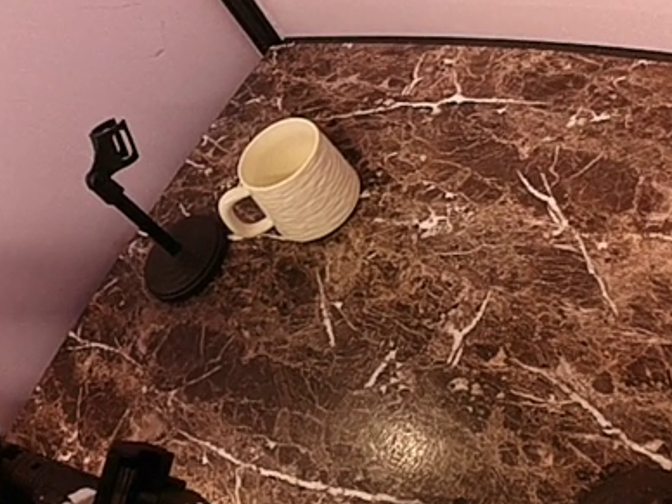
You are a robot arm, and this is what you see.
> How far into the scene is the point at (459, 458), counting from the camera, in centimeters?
41 cm
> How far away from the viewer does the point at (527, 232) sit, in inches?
19 in
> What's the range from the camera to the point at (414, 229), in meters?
0.55 m
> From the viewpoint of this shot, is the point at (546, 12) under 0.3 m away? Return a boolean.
False
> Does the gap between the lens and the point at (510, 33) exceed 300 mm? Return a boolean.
True
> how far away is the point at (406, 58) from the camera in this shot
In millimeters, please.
694 mm
